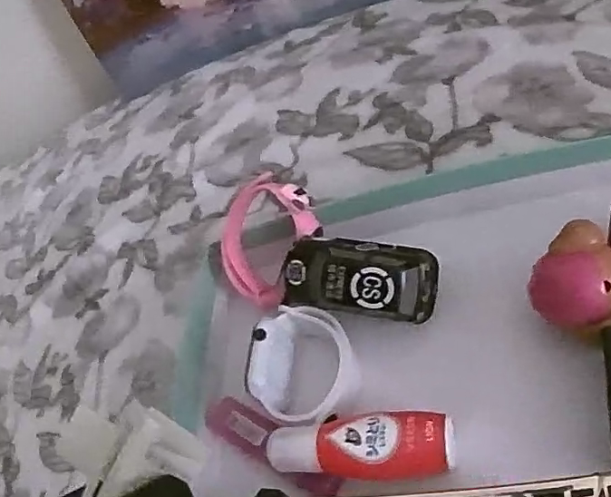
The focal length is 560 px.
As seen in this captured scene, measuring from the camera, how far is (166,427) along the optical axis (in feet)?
0.57

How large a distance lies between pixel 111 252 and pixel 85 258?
0.089ft

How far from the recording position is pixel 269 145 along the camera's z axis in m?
0.39

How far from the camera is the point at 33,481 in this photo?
1.125 feet

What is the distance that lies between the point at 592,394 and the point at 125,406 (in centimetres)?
26.6

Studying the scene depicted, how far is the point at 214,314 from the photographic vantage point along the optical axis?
11.98 inches

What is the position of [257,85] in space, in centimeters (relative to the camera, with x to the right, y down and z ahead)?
(-4.6, -13.8, 46.4)

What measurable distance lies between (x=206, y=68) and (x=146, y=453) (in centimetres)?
45.6

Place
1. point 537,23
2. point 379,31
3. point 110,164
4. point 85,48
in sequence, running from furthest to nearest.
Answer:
point 85,48
point 110,164
point 379,31
point 537,23

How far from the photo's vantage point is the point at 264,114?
42.8 cm

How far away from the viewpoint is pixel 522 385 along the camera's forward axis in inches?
8.10

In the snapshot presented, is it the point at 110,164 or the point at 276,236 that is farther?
the point at 110,164

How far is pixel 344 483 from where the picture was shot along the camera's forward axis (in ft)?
0.72

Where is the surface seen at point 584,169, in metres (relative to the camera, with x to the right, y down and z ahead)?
(0.127, -0.041, 0.237)

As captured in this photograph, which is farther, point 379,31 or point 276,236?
point 379,31

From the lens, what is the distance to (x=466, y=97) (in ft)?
1.07

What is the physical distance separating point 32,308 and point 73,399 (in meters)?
0.13

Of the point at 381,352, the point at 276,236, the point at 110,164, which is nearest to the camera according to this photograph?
the point at 381,352

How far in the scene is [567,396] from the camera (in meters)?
0.19

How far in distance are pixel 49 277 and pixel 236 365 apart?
0.28 meters

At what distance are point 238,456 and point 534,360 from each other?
147 millimetres

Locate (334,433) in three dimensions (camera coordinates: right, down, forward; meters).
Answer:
(0.009, 0.070, 0.207)

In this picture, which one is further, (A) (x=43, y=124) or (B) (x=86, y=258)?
(A) (x=43, y=124)
